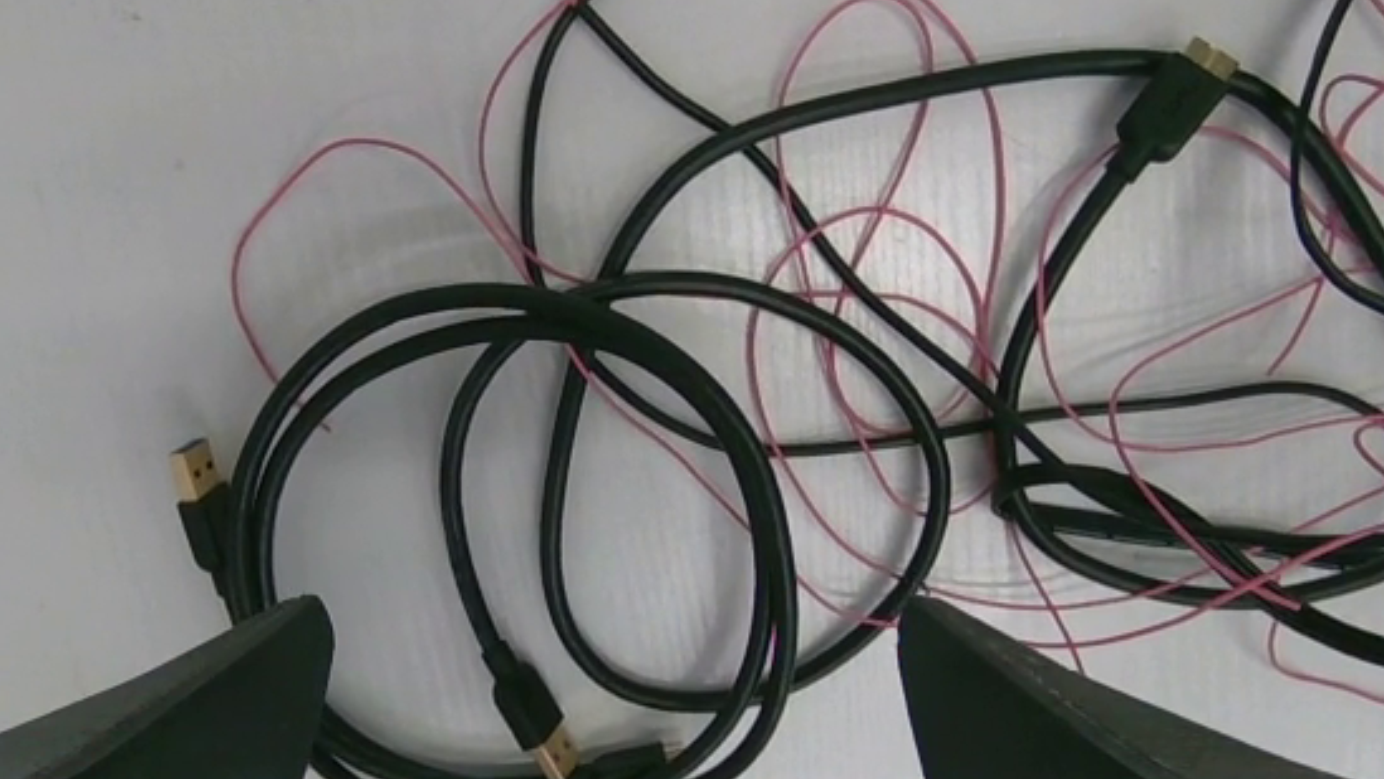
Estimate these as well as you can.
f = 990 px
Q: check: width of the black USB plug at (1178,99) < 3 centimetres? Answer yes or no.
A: yes
